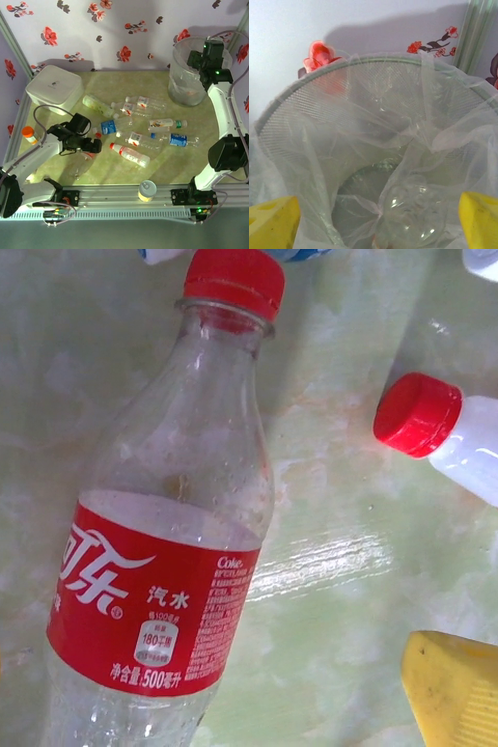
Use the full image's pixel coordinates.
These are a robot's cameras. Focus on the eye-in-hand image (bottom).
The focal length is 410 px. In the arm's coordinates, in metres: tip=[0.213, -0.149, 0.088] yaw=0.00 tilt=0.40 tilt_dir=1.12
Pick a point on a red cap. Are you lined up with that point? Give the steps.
Red cap: at (418, 412)
Spot straight below the gripper: (187, 594)
Gap right in the picture ≈ 0.090 m
Gap up in the picture ≈ 0.053 m
Picture right, in the arm's axes = (cos(yaw), sin(yaw)) = (cos(0.00), sin(0.00)) = (1.000, 0.000)
Picture up, in the arm's axes = (-sin(yaw), cos(yaw)) = (0.000, 1.000)
Move = gap right × picture right + gap up × picture up = 0.090 × (1.000, 0.000) + 0.053 × (0.000, 1.000) = (0.090, 0.053) m
Goal = tip + move = (0.213, -0.149) + (0.090, 0.053) = (0.303, -0.096) m
Length of the move = √(0.090² + 0.053²) = 0.104 m
Lined up (within 0.02 m)? 0.104 ≥ 0.02, so no
